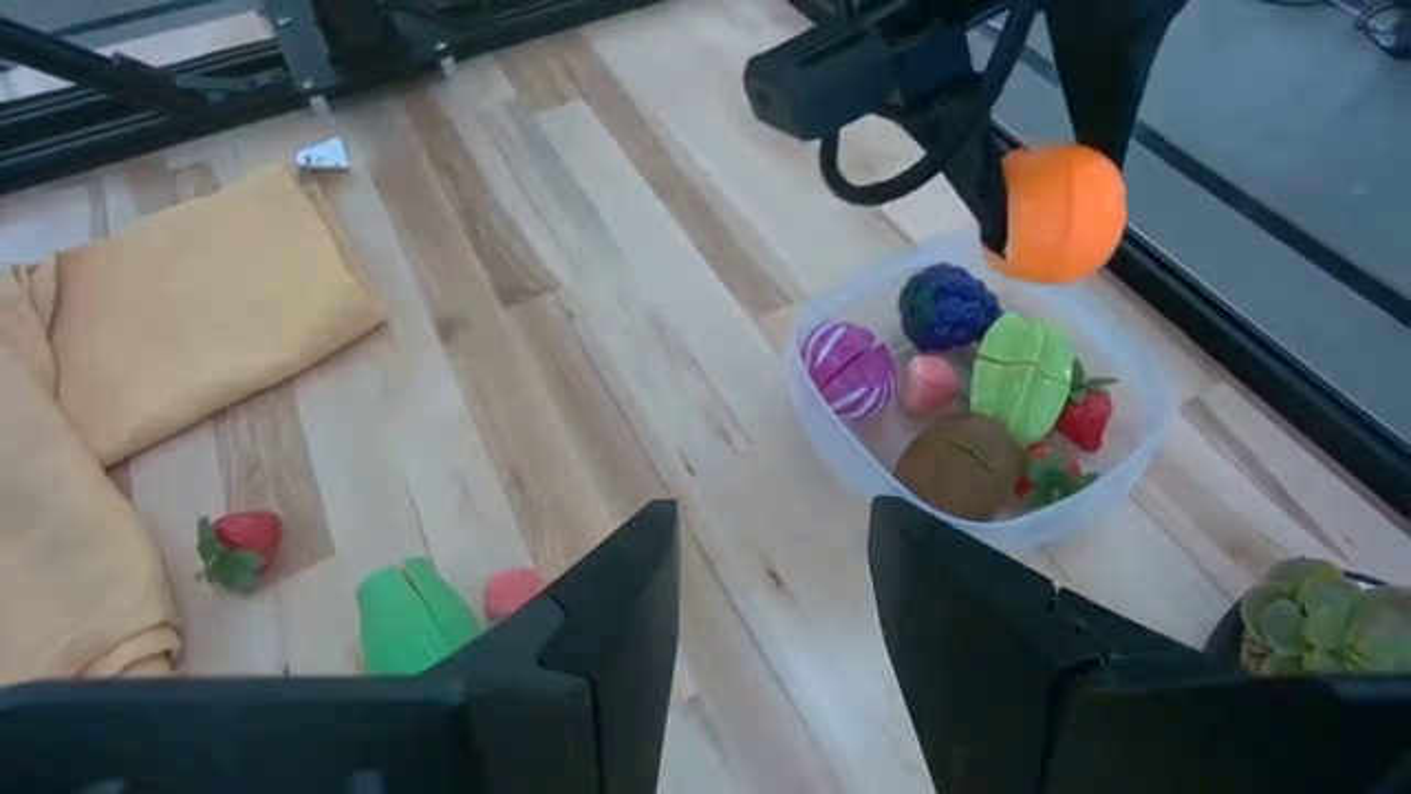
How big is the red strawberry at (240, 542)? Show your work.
Actual size ≈ 3.8 cm
Edges: (240, 512), (240, 592)
Size in the image = 592 − 512 = 80 px
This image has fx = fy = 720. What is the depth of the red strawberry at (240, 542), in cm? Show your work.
Depth = focal length × actual size / size in the image = 720 × 3.8 / 80 = 34.2 cm
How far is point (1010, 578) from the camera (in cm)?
7.6
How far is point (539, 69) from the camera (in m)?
0.607
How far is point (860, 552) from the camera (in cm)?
36.0
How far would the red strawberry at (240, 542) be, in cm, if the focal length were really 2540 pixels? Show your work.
Depth = focal length × actual size / size in the image = 2540 × 3.8 / 80 = 120.7 cm
